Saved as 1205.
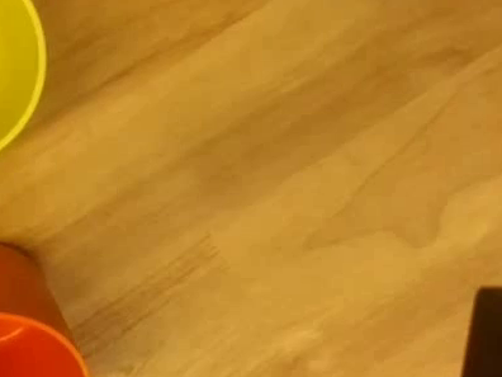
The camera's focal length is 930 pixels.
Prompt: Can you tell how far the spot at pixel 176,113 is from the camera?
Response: 41.1 cm

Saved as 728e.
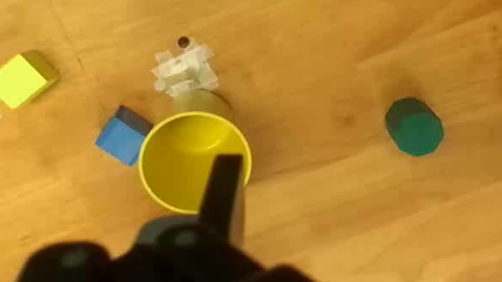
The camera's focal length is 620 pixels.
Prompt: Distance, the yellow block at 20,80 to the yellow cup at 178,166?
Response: 13.2 cm

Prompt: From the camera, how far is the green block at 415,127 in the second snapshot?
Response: 48.2 cm

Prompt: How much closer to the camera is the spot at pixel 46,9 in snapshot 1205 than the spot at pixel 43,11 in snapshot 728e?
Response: 9.8 cm

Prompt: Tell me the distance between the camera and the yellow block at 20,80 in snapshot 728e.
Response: 46.4 cm

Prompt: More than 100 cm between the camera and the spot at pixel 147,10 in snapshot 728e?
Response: No

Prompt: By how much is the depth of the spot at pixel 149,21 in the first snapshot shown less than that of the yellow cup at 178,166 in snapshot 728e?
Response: 10.2 cm

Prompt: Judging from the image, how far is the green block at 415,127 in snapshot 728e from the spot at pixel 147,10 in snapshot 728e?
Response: 22.6 cm

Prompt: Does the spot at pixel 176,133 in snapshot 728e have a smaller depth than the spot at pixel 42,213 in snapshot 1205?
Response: No

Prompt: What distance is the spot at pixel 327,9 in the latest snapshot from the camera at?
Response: 48.3 cm

